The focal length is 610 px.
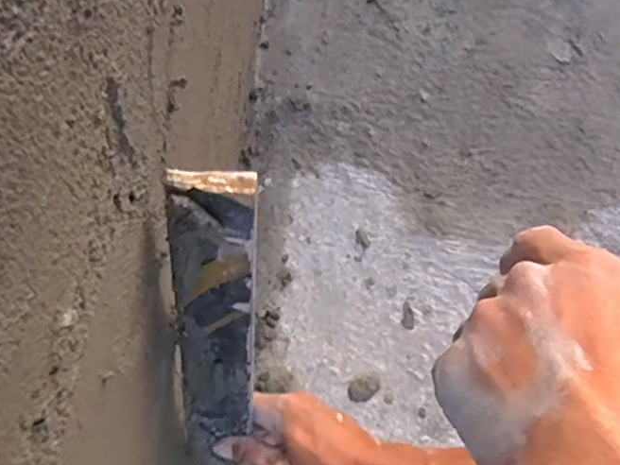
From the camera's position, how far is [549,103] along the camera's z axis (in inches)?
29.45

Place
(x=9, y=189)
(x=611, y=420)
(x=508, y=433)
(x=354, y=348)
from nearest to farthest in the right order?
(x=9, y=189) < (x=611, y=420) < (x=508, y=433) < (x=354, y=348)

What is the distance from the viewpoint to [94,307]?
219 millimetres

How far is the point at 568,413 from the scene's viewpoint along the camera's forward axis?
0.168m

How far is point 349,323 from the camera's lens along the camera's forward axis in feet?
2.114

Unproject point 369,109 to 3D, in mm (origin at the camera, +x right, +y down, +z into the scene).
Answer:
(71, -148, 728)

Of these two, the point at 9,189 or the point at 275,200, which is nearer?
the point at 9,189

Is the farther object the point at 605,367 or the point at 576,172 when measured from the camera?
the point at 576,172

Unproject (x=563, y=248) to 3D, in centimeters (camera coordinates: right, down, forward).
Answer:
(9.6, 0.6, 23.1)

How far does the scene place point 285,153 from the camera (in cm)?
70.2

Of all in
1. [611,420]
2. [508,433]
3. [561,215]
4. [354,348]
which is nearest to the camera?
[611,420]

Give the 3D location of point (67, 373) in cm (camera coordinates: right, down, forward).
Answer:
(-7.8, 4.6, 19.6)

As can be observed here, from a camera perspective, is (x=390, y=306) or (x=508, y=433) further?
(x=390, y=306)

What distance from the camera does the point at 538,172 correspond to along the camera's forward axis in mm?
720

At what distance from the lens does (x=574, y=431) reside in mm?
163

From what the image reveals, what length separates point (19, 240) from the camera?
0.138m

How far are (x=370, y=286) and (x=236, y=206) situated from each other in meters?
0.374

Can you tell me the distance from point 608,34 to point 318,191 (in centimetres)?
44.3

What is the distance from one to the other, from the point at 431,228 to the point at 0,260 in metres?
0.588

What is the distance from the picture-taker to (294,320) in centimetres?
64.2

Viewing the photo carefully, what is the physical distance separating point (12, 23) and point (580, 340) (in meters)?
0.173

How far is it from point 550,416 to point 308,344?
47.3 centimetres

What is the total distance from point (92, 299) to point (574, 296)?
0.542 ft
